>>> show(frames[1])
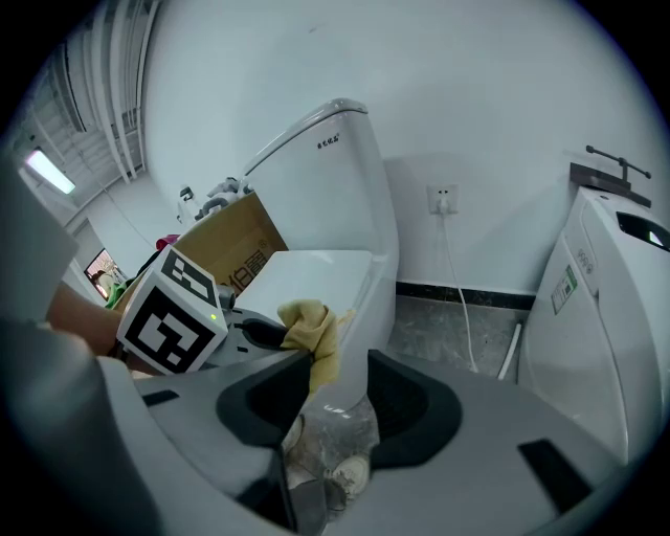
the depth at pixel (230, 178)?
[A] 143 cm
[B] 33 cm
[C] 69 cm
[C] 69 cm
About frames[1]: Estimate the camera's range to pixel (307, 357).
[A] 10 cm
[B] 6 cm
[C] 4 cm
[A] 10 cm
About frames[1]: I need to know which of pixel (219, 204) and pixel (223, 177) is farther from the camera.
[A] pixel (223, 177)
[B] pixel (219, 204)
[A] pixel (223, 177)
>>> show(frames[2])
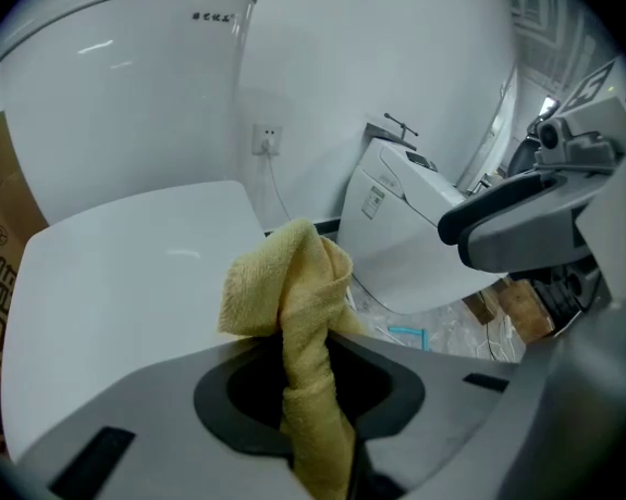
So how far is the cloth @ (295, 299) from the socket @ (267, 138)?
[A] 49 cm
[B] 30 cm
[A] 49 cm
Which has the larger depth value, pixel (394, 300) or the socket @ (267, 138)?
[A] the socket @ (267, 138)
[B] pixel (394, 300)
[B] pixel (394, 300)
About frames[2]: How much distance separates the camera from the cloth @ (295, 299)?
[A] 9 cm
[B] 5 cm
[A] 9 cm
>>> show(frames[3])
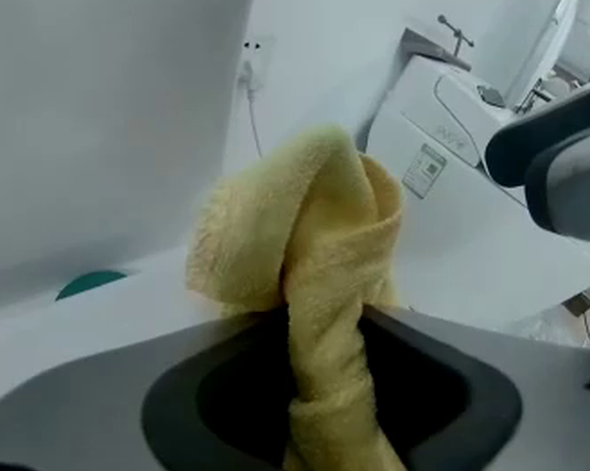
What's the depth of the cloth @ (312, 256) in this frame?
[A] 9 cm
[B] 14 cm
[A] 9 cm
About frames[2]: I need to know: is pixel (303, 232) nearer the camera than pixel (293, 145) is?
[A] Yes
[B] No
[A] Yes
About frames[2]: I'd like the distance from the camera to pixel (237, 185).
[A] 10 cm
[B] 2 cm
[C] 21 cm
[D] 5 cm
[C] 21 cm
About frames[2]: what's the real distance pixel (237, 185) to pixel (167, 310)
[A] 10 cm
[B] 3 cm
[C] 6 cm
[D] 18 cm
[D] 18 cm
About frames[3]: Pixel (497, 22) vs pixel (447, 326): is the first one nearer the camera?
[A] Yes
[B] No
[B] No
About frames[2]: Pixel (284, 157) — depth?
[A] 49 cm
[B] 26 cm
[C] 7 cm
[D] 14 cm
[A] 49 cm
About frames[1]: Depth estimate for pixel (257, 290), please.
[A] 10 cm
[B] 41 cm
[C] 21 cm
[B] 41 cm
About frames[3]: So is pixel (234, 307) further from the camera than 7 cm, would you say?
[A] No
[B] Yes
[B] Yes
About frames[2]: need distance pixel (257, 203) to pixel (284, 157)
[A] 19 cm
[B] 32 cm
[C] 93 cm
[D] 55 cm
[A] 19 cm
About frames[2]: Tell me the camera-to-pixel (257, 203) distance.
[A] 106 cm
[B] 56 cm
[B] 56 cm
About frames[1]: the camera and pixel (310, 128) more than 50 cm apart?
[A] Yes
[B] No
[B] No
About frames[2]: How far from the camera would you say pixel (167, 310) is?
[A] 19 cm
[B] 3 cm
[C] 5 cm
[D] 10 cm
[D] 10 cm
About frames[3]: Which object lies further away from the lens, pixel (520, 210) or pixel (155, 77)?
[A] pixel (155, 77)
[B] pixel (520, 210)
[B] pixel (520, 210)
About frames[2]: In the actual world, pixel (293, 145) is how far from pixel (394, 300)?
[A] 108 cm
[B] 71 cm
[B] 71 cm
